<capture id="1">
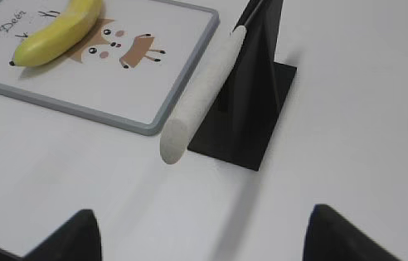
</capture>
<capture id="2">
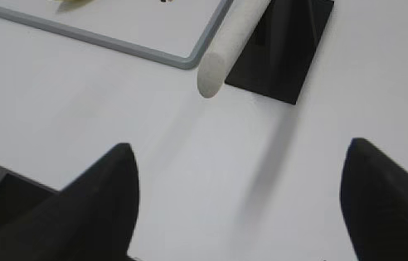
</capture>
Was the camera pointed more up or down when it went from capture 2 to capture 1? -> Up
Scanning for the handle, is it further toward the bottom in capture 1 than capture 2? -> Yes
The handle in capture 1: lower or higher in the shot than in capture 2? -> Lower
